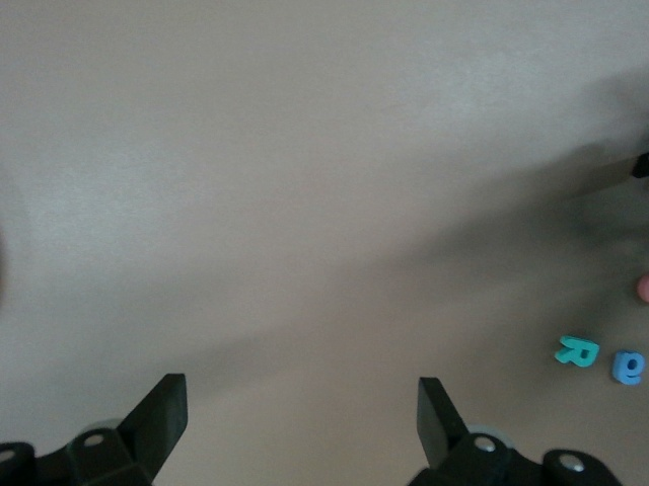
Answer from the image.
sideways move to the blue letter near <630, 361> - 309 millimeters to the right
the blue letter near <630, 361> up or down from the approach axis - down
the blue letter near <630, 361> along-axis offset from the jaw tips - 216 millimeters
